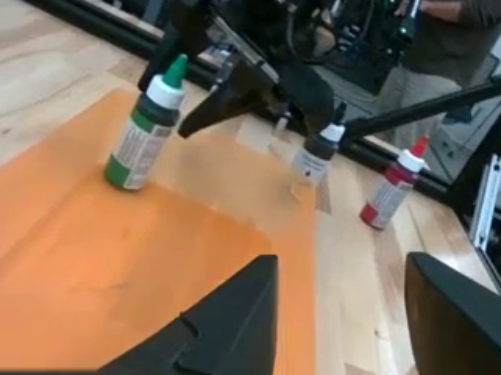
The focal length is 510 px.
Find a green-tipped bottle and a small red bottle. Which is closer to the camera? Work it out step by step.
Green-tipped bottle: at (152, 122), depth ≈ 40.4 cm
Small red bottle: at (401, 171), depth ≈ 59.1 cm
Depths: 40.4 < 59.1
Answer: green-tipped bottle
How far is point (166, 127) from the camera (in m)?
0.416
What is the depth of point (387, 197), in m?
0.600
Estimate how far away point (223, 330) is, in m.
0.071
